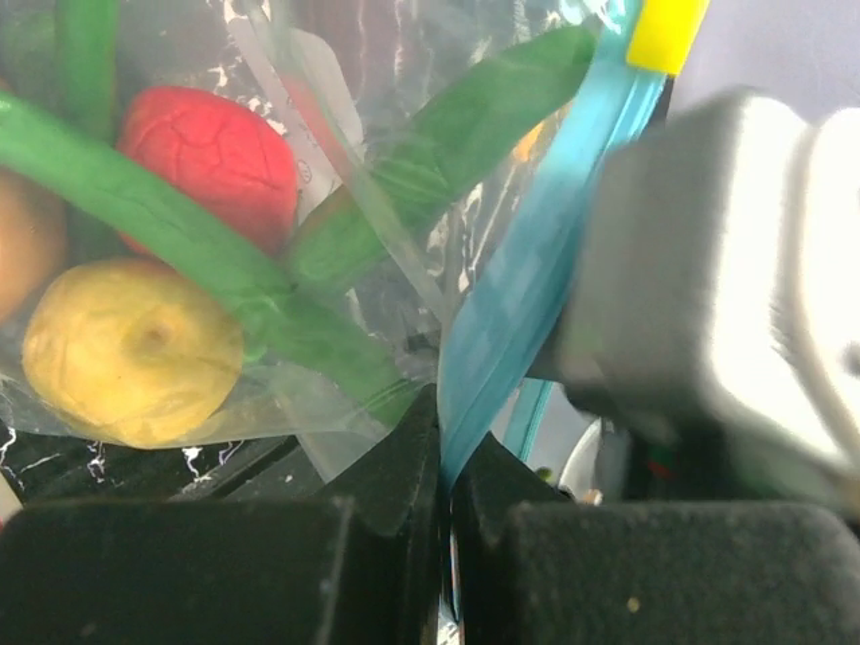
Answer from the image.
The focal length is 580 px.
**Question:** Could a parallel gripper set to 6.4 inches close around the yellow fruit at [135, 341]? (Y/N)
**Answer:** Y

